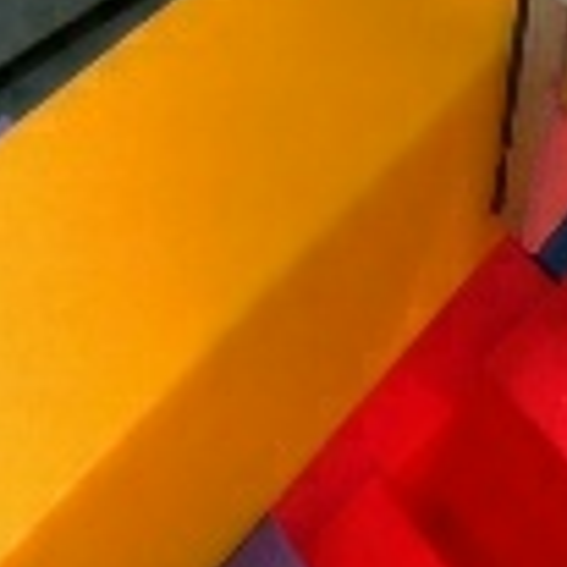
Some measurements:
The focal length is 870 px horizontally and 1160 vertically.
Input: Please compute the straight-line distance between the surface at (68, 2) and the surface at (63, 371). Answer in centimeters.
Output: The segment joining the surface at (68, 2) and the surface at (63, 371) has a length of 28.9 centimeters.
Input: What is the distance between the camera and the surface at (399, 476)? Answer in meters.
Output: The distance from the camera to the surface at (399, 476) is 0.204 meters.
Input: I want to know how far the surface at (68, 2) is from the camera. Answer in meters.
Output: The range from the camera to the surface at (68, 2) is 0.362 meters.
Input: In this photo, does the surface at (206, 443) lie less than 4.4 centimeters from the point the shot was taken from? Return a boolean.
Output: False
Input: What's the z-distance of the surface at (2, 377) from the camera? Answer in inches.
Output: The camera sees the surface at (2, 377) at a depth of 3.7 inches.
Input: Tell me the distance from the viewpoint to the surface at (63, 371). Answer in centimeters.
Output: The depth of the surface at (63, 371) is 9.5 centimeters.
